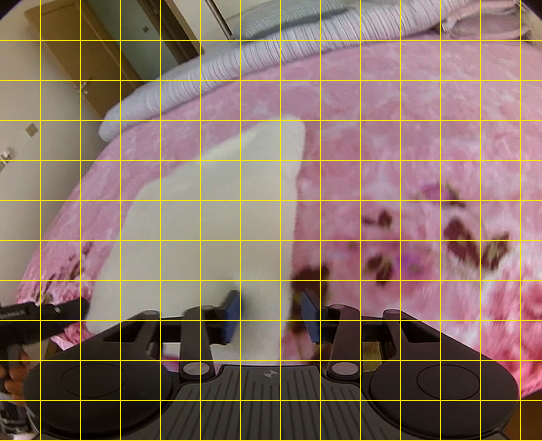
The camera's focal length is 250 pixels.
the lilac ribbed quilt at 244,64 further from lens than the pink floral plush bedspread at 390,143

Yes

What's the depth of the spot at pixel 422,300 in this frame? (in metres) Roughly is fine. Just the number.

0.16

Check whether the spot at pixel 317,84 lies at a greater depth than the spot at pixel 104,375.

Yes

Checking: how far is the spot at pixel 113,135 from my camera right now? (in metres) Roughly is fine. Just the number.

1.05

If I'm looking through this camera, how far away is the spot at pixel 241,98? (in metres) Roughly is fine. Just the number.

0.62

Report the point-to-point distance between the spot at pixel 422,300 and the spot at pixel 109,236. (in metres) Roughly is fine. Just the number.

0.52

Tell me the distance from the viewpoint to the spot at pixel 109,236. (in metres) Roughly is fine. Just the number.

0.44

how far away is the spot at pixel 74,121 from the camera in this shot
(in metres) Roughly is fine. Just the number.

1.45

